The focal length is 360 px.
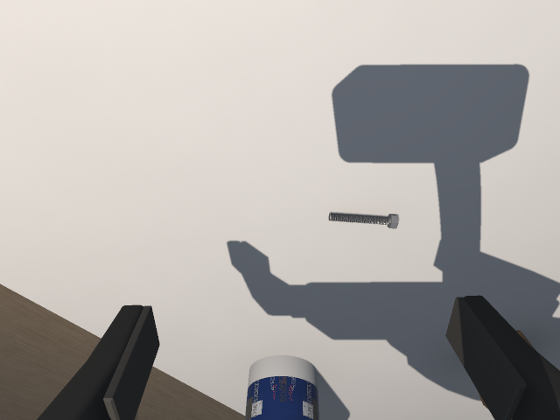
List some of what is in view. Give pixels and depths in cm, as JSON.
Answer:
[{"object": "bolt", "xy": [367, 219], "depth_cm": 16.7}]

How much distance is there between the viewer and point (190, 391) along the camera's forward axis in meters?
1.84

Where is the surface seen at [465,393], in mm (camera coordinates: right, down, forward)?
(149, 148, 290)

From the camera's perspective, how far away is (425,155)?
0.15 meters

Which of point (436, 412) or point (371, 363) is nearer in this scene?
point (371, 363)

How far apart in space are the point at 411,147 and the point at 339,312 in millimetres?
118

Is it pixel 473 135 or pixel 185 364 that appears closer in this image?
pixel 473 135

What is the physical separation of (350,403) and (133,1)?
1.053 ft

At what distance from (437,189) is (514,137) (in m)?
0.04

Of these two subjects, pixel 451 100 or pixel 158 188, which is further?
pixel 158 188

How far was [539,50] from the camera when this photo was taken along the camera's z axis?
0.12 m

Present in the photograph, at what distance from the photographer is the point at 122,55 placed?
126 millimetres

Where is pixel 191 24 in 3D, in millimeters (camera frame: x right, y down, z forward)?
(-29, -61, 119)

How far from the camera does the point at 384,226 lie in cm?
17.5

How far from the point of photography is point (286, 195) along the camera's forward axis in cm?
16.4

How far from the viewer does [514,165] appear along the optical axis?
0.495 ft

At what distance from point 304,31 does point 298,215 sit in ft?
0.27

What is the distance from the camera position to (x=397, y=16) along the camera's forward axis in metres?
0.12
